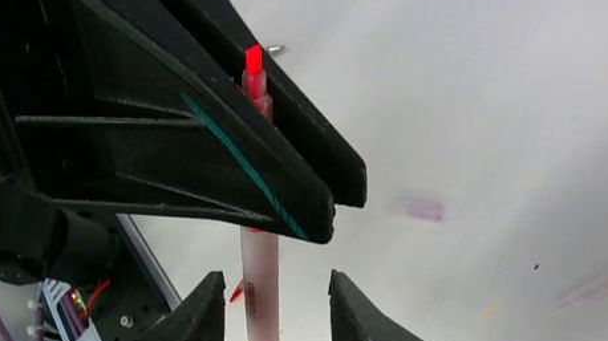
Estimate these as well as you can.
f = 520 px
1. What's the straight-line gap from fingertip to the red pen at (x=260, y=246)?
From the fingertips, the distance to the red pen at (x=260, y=246) comes to 0.7 in.
